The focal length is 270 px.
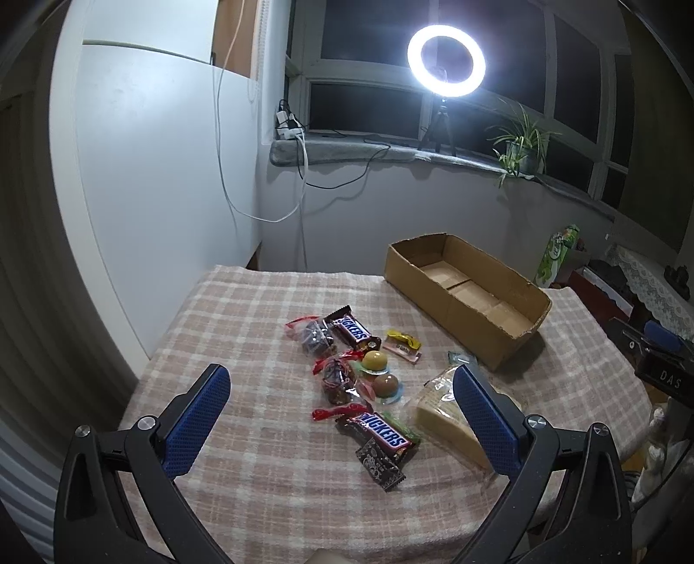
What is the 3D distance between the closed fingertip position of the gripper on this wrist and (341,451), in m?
0.144

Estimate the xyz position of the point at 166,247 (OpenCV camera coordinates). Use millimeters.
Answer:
(-255, -58, 324)

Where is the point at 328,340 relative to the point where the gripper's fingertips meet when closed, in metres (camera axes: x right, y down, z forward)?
(-0.017, 0.027, 0.179)

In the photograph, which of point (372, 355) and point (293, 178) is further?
point (293, 178)

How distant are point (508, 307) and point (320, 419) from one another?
36.0 cm

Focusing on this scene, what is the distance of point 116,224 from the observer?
0.694 feet

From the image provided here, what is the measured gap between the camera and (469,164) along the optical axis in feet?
2.303

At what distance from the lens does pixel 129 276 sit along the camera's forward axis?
0.802 feet

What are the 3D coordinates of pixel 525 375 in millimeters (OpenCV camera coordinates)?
(252, 120, 290)

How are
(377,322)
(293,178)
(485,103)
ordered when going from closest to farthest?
(377,322), (293,178), (485,103)

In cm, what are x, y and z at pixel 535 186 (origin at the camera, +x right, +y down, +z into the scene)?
(69.0, -36.2, 71.7)

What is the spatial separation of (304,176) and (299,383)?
0.624 m

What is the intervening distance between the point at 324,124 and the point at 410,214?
90.3 centimetres

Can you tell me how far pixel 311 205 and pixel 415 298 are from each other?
52.3cm

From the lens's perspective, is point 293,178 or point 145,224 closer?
point 145,224

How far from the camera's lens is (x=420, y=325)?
36.8cm

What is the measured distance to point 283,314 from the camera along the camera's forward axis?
36.7cm

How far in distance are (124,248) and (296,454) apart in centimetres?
29.0

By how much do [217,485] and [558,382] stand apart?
43.2 centimetres

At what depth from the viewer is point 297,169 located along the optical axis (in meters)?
0.726

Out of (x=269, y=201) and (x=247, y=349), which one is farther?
(x=269, y=201)

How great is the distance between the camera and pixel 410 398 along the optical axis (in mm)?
268

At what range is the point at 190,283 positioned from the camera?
1.327 ft

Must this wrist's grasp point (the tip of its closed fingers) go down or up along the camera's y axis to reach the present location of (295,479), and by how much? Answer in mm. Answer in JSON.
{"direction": "down", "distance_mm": 132}

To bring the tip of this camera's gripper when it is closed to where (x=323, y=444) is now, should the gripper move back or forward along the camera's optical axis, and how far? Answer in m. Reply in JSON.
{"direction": "forward", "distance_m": 0.088}

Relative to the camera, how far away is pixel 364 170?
2.396 feet

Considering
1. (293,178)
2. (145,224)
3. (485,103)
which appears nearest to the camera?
(145,224)
